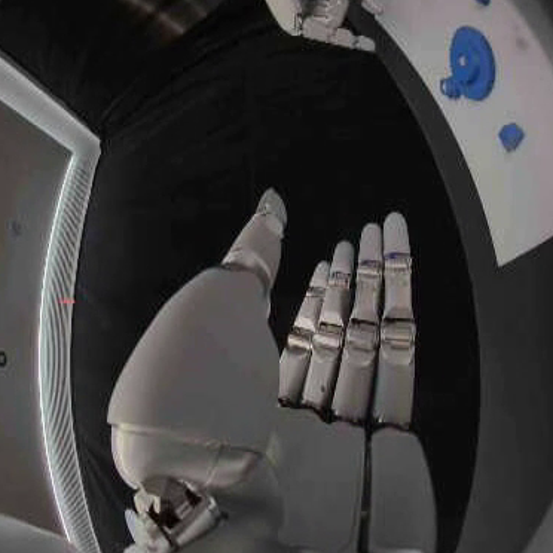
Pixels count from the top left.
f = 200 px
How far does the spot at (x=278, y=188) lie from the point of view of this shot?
approx. 22.4 inches
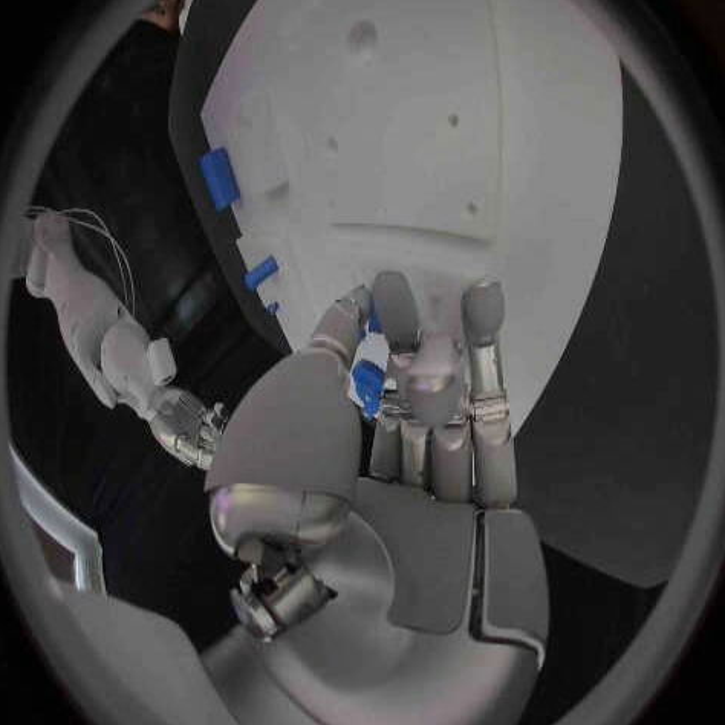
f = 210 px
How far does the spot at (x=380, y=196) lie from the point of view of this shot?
approx. 3.8 inches
